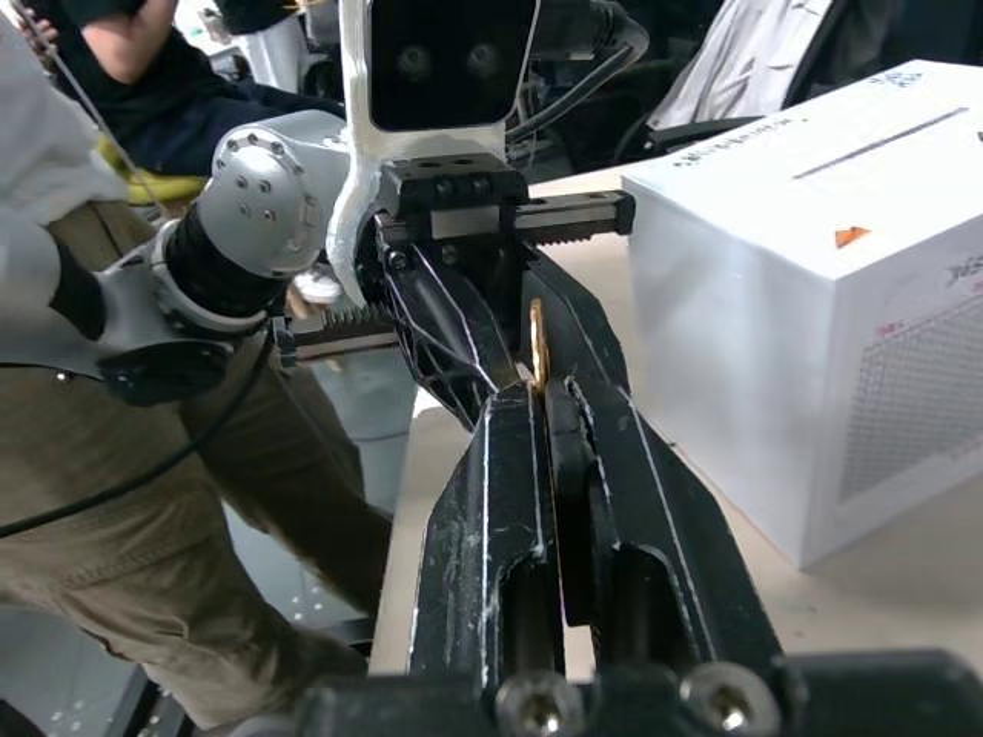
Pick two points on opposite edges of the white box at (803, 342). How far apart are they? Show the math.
True span ≈ 22.3 cm
Edge pixels: (803, 105), (803, 565)
Span in the image = 565 - 105 = 460 px
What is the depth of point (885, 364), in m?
0.21
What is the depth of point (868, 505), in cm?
25.2
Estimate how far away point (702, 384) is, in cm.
28.4
